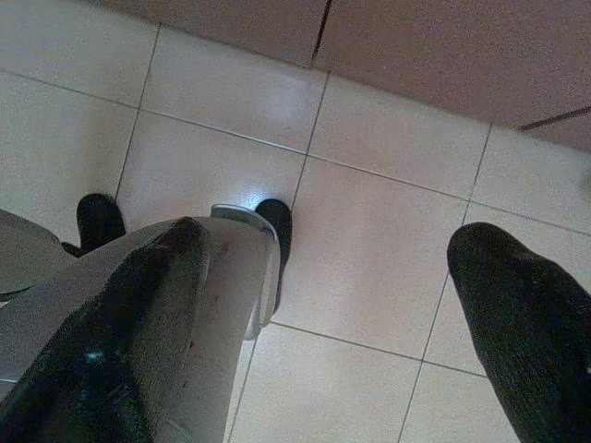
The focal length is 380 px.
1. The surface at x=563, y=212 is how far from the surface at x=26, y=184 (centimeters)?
93.2 centimeters
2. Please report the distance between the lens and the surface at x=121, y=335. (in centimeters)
6.0 centimeters
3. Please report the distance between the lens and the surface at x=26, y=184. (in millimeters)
615 millimeters
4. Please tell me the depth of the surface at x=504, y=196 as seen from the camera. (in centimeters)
65.8 centimeters
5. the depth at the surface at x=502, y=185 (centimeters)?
65.6 centimeters
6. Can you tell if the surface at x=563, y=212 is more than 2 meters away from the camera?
No
